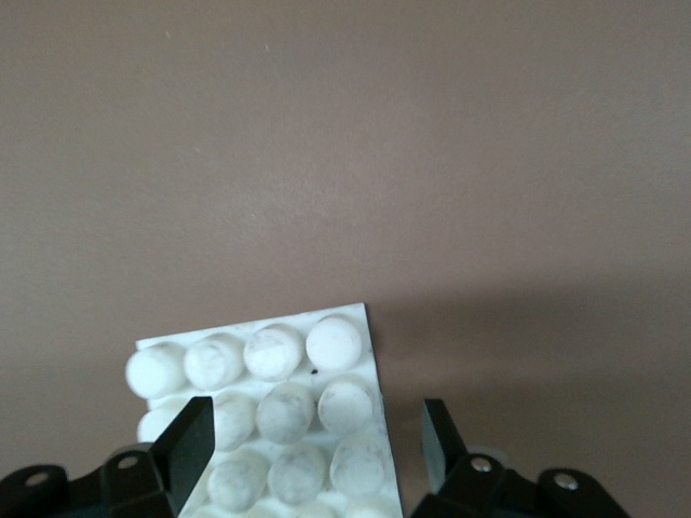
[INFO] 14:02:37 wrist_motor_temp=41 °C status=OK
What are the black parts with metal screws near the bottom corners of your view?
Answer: They look like the fingers of my gripper.
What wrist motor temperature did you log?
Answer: 41 °C
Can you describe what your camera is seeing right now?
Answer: I see a white sheet covered in rows of rounded bumps lying on a plain brownish surface, with the two black fingers of my gripper at the bottom edge.
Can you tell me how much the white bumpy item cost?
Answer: No, I can't tell its price from the picture.
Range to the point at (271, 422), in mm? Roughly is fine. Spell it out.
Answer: two hundred one millimetres
